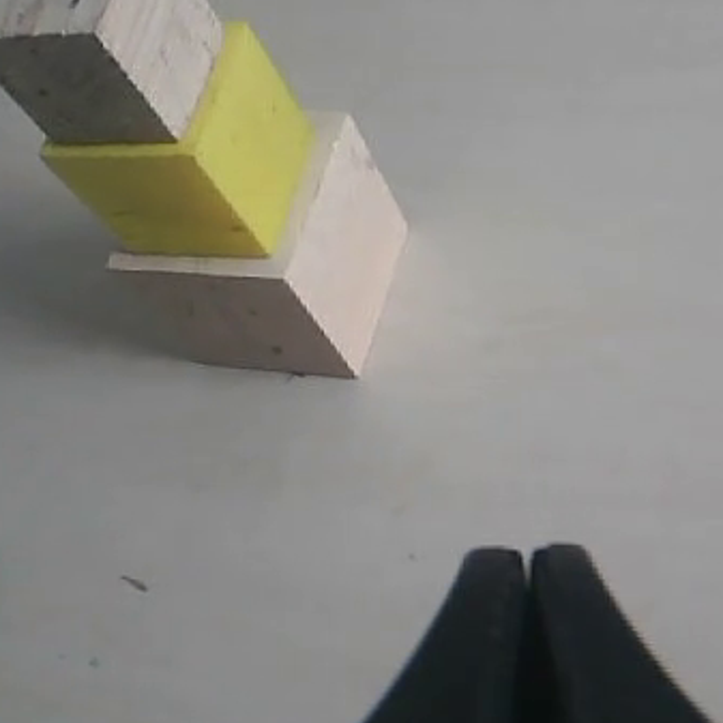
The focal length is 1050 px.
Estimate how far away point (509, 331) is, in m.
0.45
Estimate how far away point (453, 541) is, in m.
0.41
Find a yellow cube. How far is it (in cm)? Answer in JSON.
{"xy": [209, 192], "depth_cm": 36.2}
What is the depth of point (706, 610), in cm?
37.0
